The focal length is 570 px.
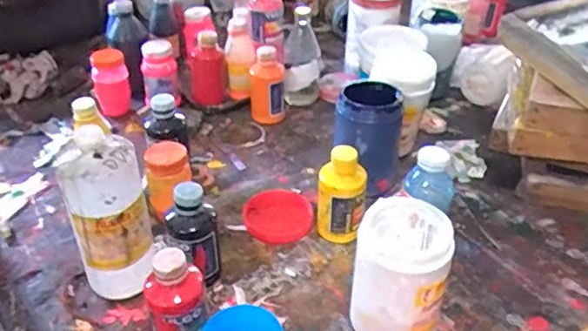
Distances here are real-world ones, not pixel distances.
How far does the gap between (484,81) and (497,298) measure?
470mm

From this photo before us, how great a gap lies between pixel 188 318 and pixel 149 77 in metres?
0.562

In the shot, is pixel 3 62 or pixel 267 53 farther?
pixel 3 62

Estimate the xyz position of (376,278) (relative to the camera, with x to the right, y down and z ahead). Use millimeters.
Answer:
(81, 111, 565)

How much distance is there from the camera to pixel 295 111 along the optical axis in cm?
108.3

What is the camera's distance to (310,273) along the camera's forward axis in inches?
28.42

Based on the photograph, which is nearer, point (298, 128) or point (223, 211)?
point (223, 211)

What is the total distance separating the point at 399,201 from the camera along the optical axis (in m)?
0.599

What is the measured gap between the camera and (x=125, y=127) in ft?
3.309

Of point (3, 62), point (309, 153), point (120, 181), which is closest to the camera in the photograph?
point (120, 181)

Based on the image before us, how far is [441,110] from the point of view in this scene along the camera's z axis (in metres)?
1.083

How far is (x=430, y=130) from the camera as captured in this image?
101.4 centimetres

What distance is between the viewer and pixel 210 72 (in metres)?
1.084

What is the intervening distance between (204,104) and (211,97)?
2.0cm

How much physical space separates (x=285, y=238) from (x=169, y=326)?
0.238m

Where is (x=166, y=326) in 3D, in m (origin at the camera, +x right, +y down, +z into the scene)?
(-0.128, 0.161, 0.573)

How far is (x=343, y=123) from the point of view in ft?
2.623

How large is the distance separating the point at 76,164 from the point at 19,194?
0.325 meters

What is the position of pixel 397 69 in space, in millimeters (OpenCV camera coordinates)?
(156, -145, 866)

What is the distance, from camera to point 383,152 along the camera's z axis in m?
0.819

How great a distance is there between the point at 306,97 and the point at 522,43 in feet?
1.346

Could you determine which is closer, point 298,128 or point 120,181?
point 120,181

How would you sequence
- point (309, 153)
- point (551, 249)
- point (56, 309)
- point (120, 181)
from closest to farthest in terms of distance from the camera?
1. point (120, 181)
2. point (56, 309)
3. point (551, 249)
4. point (309, 153)
